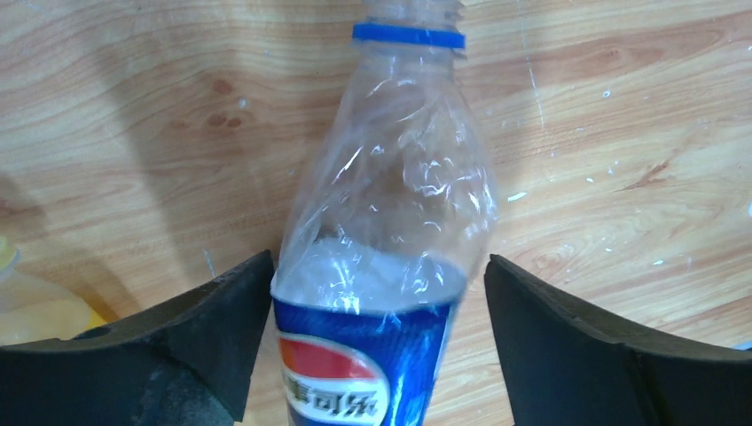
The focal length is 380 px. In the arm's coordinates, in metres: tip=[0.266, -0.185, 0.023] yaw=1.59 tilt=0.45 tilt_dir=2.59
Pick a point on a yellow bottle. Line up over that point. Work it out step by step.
Yellow bottle: pixel (45, 312)
Going straight down, the gripper lands at: (379, 261)
Error right in the image ~ -0.123 m
Error up in the image ~ -0.013 m
Image right, in the arm's axes = (cos(yaw), sin(yaw)) = (cos(1.59), sin(1.59)) = (-0.019, 1.000)
Image up, in the arm's axes = (-sin(yaw), cos(yaw)) = (-1.000, -0.019)
Move = error right * image right + error up * image up = -0.123 * (-0.019, 1.000) + (-0.013) * (-1.000, -0.019) = (0.015, -0.123) m
New position = tip + move = (0.266, -0.185) + (0.015, -0.123) = (0.281, -0.308) m
Length of the move = sqrt(0.015**2 + (-0.123)**2) = 0.124 m
Already lined up (within 0.02 m)? 0.124 >= 0.02, so no
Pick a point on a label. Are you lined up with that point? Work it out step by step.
Label: pixel (358, 358)
Going straight down, the gripper lands at: (379, 261)
Error right in the image ~ -0.016 m
Error up in the image ~ -0.007 m
Image right, in the arm's axes = (cos(yaw), sin(yaw)) = (cos(1.59), sin(1.59)) = (-0.019, 1.000)
Image up, in the arm's axes = (-sin(yaw), cos(yaw)) = (-1.000, -0.019)
Move = error right * image right + error up * image up = -0.016 * (-0.019, 1.000) + (-0.007) * (-1.000, -0.019) = (0.007, -0.016) m
New position = tip + move = (0.266, -0.185) + (0.007, -0.016) = (0.273, -0.201) m
Length of the move = sqrt(0.007**2 + (-0.016)**2) = 0.017 m
Lined up (within 0.02 m)? 0.017 < 0.02, so yes
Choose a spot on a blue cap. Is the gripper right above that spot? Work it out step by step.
Blue cap: pixel (372, 31)
Going straight down, the gripper lands at: (379, 261)
Error right in the image ~ -0.001 m
Error up in the image ~ 0.081 m
Image right, in the arm's axes = (cos(yaw), sin(yaw)) = (cos(1.59), sin(1.59)) = (-0.019, 1.000)
Image up, in the arm's axes = (-sin(yaw), cos(yaw)) = (-1.000, -0.019)
Move = error right * image right + error up * image up = -0.001 * (-0.019, 1.000) + 0.081 * (-1.000, -0.019) = (-0.081, -0.003) m
New position = tip + move = (0.266, -0.185) + (-0.081, -0.003) = (0.185, -0.188) m
Length of the move = sqrt((-0.081)**2 + (-0.003)**2) = 0.081 m
Lined up (within 0.02 m)? 0.081 >= 0.02, so no
